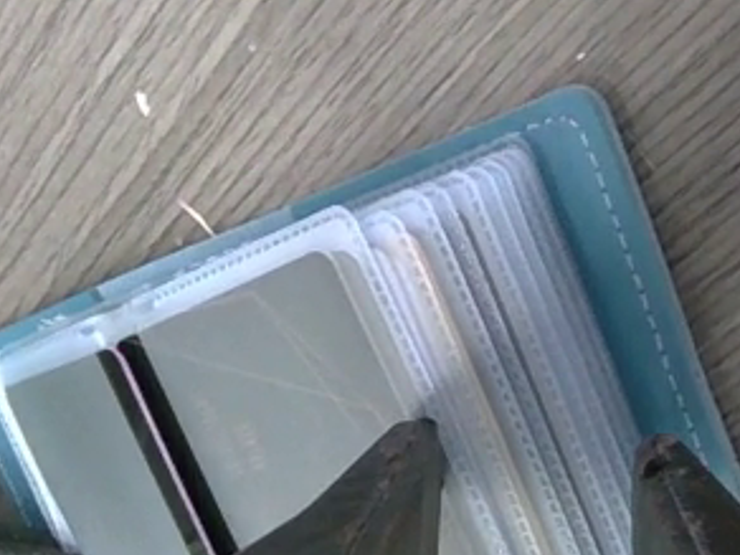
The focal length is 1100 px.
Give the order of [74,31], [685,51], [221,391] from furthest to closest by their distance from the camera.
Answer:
[74,31]
[221,391]
[685,51]

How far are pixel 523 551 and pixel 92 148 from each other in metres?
0.11

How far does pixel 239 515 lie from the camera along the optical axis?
181 mm

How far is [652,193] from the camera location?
0.488ft

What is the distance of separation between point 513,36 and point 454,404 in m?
0.05

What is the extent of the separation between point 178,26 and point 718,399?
106 mm

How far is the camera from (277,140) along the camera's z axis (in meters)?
0.18

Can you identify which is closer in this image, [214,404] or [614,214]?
[614,214]

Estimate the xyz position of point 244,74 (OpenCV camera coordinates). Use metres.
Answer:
(-0.019, -0.032, 0.184)

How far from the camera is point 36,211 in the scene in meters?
0.22

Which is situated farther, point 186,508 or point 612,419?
point 186,508

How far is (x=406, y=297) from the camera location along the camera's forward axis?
0.15 meters

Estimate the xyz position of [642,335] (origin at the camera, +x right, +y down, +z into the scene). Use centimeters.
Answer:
(3.8, 0.8, 14.7)

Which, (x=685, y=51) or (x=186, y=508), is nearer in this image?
(x=685, y=51)

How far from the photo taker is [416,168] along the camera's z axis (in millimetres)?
169

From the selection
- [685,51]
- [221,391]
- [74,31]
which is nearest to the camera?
[685,51]

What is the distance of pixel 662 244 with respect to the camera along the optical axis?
15.0 centimetres

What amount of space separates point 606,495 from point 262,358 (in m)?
0.06

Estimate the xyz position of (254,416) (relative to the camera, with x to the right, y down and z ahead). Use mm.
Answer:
(-17, 22, 173)

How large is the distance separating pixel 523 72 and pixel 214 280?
59mm

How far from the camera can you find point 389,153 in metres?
0.17

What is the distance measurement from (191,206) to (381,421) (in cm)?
6.0

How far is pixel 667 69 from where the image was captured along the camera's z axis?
5.66 inches
